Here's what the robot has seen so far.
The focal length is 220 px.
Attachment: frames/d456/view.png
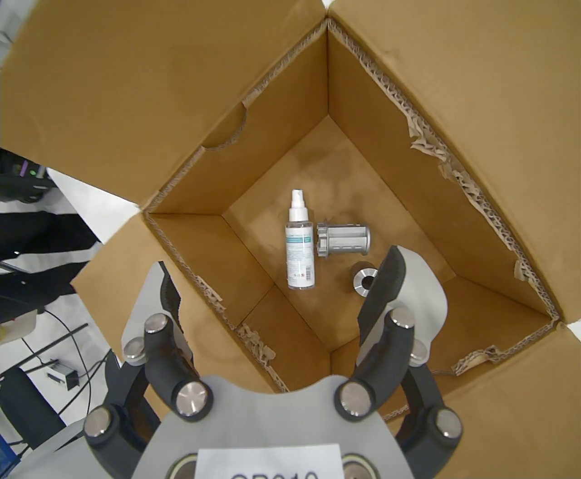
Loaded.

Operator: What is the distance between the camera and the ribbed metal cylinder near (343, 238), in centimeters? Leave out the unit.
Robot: 28.2
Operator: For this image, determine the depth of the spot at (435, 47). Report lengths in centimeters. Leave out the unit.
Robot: 13.5
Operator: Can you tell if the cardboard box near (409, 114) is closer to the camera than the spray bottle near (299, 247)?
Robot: yes
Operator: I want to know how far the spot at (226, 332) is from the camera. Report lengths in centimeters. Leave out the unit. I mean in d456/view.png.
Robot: 20.4
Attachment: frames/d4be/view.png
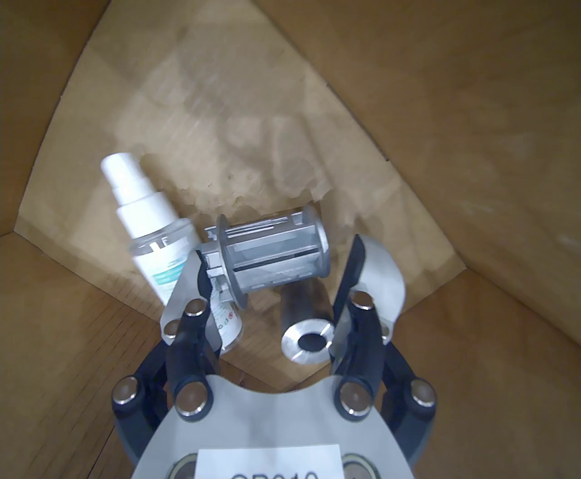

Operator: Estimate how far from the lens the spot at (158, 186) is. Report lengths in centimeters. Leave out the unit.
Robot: 14.5
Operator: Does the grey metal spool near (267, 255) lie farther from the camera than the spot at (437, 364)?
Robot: no
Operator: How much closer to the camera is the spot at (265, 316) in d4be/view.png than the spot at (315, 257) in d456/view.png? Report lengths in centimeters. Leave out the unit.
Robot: 14.4
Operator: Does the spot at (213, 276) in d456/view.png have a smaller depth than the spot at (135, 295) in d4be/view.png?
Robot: no
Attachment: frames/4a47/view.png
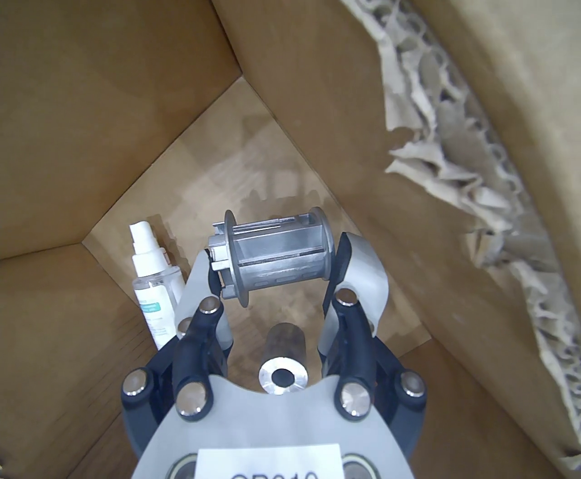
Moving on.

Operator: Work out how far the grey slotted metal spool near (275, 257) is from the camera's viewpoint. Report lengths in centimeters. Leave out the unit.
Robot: 11.0
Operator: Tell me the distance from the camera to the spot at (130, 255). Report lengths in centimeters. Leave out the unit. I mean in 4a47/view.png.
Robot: 21.3
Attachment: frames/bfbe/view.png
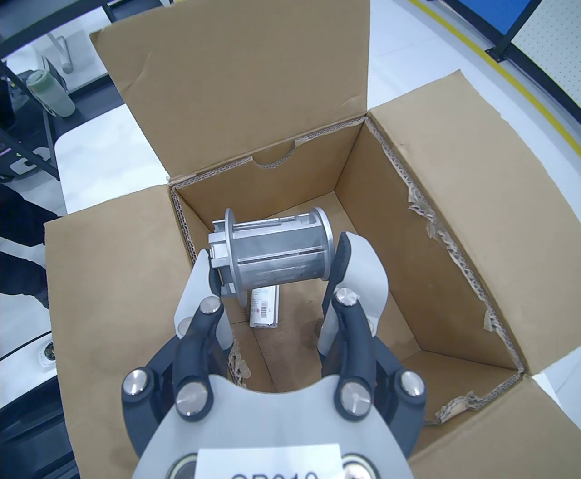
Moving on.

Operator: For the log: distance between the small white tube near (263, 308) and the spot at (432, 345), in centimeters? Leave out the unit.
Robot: 23.4
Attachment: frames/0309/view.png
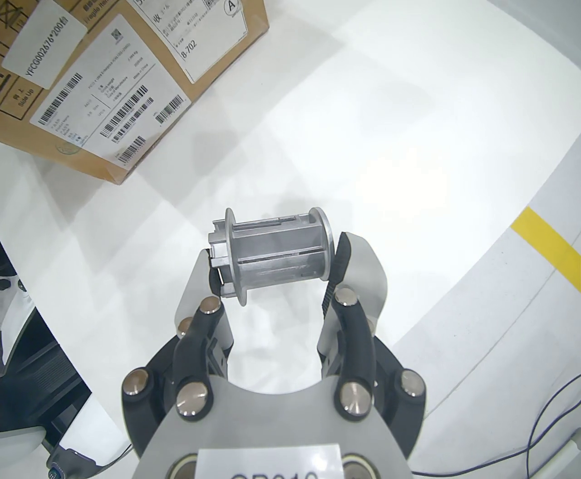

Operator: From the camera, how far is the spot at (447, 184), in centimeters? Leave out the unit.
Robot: 18.7
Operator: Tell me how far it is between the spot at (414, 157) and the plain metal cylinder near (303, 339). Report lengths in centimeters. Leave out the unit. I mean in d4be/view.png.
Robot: 11.2
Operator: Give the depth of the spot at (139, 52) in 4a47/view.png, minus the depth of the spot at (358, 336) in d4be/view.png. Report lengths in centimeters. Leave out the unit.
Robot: 2.9
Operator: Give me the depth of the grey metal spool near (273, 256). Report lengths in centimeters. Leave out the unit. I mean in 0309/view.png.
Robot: 10.4
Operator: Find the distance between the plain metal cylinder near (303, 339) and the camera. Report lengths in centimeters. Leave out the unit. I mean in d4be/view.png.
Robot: 12.1
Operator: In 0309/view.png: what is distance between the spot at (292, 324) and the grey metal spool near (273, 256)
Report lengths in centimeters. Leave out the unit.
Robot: 12.0
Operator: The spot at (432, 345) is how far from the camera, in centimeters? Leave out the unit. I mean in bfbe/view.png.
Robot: 28.8
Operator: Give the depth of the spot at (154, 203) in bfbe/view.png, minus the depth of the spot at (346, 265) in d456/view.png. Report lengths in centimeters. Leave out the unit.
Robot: -11.8
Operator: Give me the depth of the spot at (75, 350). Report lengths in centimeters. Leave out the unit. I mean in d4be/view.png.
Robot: 13.8
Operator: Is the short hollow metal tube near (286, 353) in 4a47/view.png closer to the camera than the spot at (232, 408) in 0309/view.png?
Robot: no
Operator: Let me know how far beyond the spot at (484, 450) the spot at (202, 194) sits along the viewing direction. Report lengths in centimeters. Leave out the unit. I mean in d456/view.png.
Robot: 11.4
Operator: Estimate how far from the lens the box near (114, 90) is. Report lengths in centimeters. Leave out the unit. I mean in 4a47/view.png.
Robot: 10.8
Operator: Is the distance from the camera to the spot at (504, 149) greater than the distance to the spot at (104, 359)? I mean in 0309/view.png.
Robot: no
